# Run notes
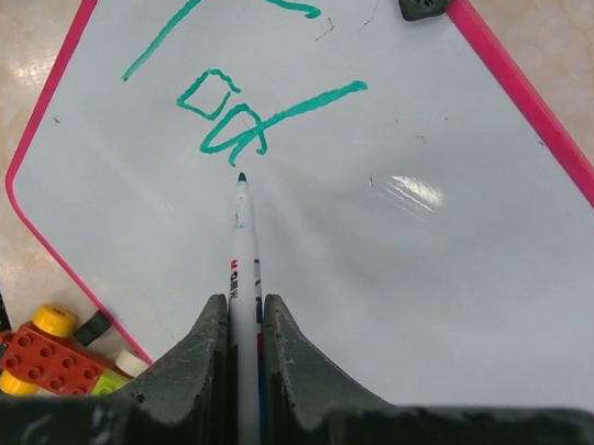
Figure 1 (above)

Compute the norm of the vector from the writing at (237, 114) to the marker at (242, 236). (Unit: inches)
2.3
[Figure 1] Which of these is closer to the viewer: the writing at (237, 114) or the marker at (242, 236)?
marker
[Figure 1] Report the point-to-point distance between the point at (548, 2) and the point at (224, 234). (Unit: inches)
14.4
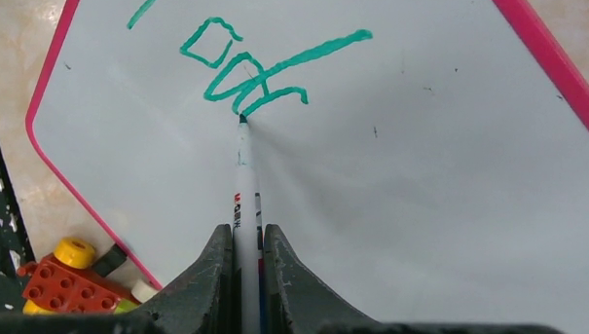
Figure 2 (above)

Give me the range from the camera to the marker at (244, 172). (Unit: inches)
6.2
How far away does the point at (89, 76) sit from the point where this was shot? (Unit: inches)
8.4
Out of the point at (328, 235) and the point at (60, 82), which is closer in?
point at (328, 235)
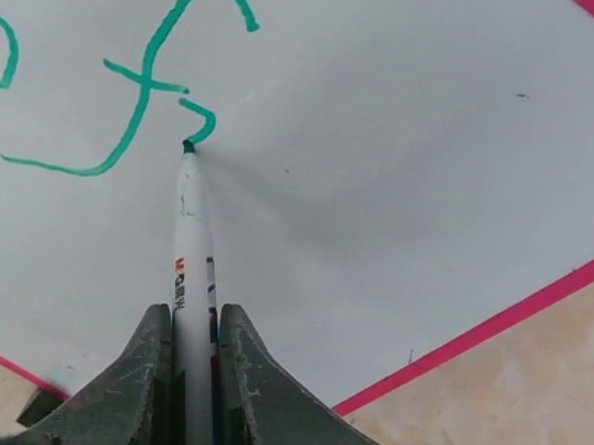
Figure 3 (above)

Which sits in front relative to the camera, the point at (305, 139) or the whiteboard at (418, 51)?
whiteboard at (418, 51)
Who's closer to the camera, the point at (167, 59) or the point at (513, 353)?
point at (167, 59)
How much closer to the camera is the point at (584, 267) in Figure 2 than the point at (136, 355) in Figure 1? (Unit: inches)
6.8
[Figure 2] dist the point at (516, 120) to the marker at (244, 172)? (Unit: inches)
3.6
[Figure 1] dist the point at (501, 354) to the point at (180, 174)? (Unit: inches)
6.3
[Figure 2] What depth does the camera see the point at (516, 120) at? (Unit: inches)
5.2
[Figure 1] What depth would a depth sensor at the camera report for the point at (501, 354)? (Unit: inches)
7.7
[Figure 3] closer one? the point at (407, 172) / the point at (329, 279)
point at (407, 172)
